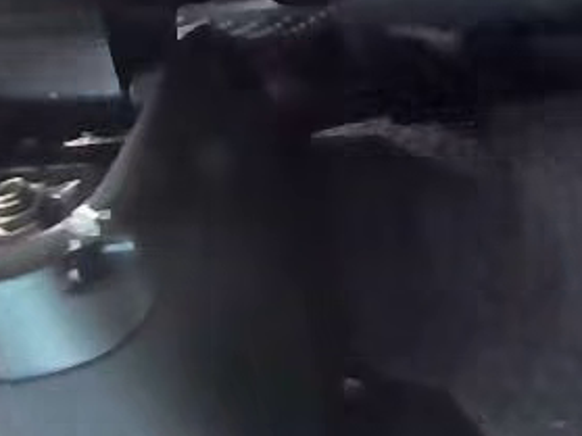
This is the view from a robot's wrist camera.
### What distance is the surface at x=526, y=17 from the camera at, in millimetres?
55 mm

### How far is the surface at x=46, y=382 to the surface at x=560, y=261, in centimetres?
4.8 cm

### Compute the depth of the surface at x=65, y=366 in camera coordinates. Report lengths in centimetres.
5.0 cm

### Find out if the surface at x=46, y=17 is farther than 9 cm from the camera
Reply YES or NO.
NO

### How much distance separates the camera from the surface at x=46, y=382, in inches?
2.0 in

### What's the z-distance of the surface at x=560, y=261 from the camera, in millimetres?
63 mm

